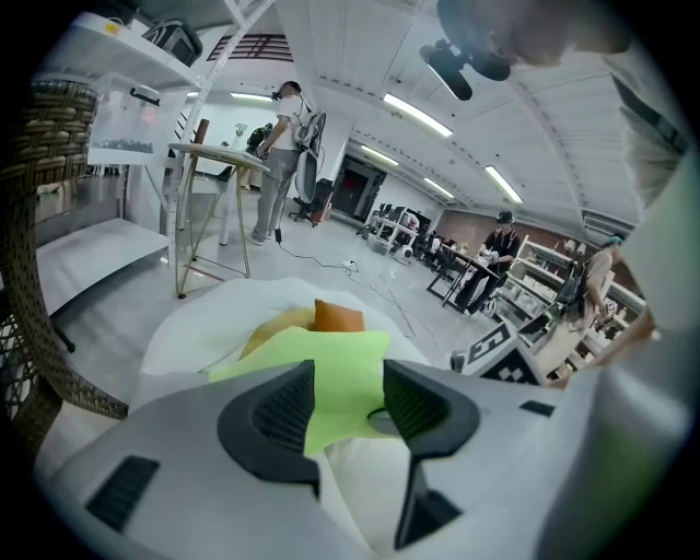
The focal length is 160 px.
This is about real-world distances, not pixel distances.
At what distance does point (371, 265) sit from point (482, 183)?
160.56 inches

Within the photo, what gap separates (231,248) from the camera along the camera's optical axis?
1222 mm

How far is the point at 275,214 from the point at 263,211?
0.648ft

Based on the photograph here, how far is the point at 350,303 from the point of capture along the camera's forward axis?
0.762 meters

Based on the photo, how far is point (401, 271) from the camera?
292.8 cm

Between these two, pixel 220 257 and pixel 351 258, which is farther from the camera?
pixel 351 258

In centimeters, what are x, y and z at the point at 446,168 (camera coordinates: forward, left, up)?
(372.7, -279.3, 311.8)

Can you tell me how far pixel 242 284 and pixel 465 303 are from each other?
272.2 cm

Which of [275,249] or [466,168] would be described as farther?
[466,168]

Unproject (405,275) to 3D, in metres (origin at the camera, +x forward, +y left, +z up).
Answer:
(2.797, -1.009, 0.077)

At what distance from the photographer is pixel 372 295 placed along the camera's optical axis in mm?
1516

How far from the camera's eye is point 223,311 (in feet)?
1.374

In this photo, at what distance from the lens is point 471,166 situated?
106.02 inches

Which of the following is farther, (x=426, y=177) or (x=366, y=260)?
(x=426, y=177)

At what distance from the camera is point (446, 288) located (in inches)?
135.28

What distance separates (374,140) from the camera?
4.030 meters

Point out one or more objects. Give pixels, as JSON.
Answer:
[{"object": "star", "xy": [338, 371]}]

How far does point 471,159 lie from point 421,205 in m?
2.640
